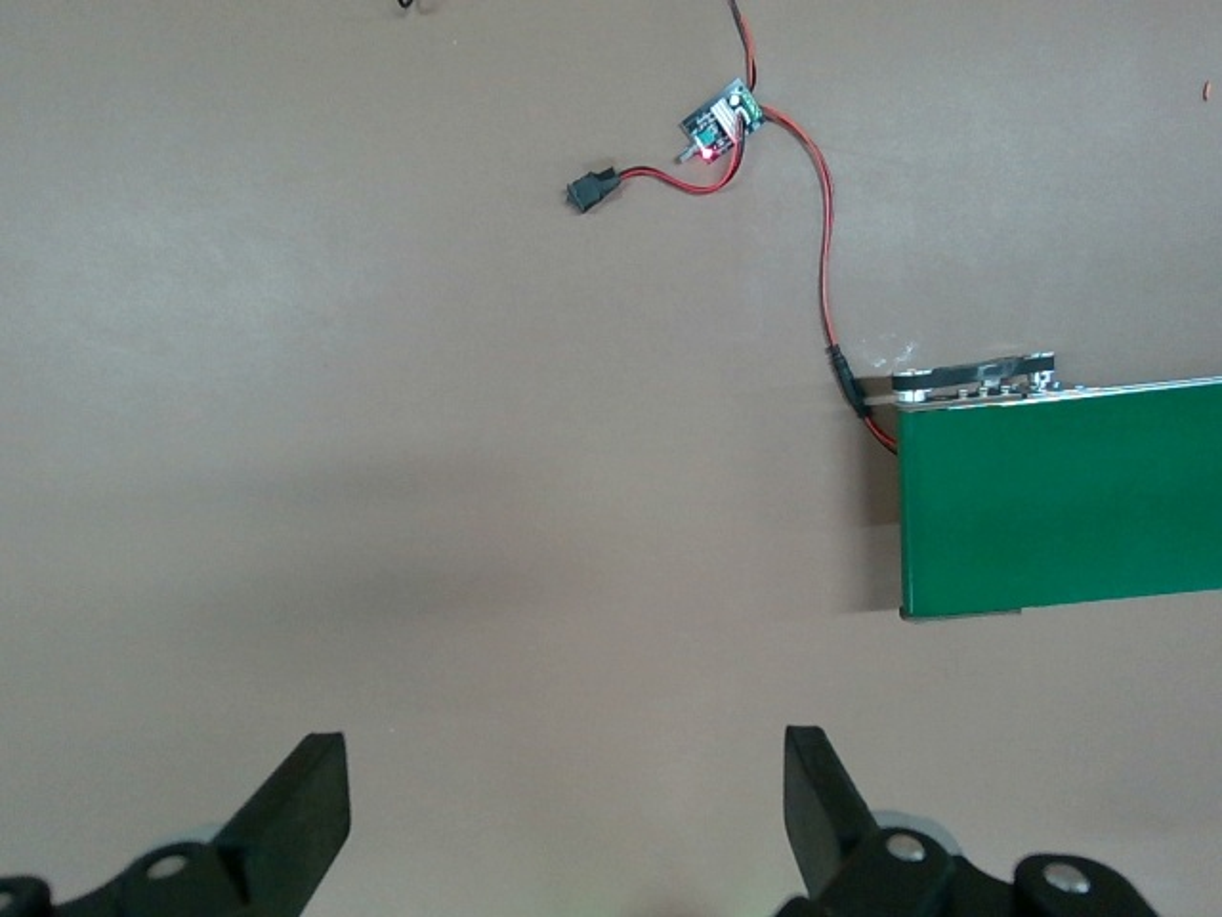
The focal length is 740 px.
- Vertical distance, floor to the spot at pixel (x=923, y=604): 0.068 m
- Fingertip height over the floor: 0.417 m
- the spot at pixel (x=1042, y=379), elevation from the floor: 0.037 m
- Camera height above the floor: 0.565 m
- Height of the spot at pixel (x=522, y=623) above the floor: 0.000 m
